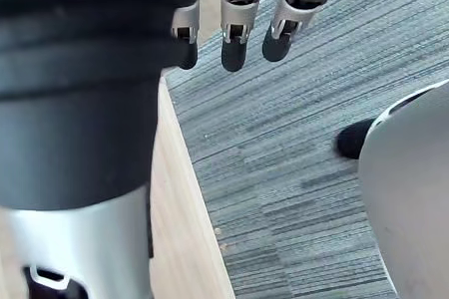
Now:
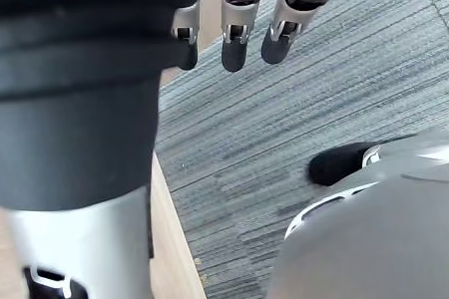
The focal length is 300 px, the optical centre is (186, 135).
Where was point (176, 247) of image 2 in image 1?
[197, 214]
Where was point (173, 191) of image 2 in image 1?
[195, 162]
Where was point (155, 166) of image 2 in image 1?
[177, 137]
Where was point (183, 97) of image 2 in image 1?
[209, 66]
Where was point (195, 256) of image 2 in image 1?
[215, 226]
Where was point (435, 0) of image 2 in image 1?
out of view
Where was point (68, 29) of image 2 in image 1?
on the gripper
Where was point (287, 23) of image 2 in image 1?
on the gripper
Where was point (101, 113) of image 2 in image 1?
on the gripper
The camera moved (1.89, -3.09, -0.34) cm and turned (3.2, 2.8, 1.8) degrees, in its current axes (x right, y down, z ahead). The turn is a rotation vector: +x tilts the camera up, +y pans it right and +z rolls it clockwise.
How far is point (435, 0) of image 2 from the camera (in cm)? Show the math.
In image 1: out of view, so can't triangulate
Estimated depth ≈ 52.2 cm
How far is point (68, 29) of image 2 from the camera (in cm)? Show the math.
In image 1: it moves with the camera, so can't triangulate
Estimated depth ≈ 4.5 cm
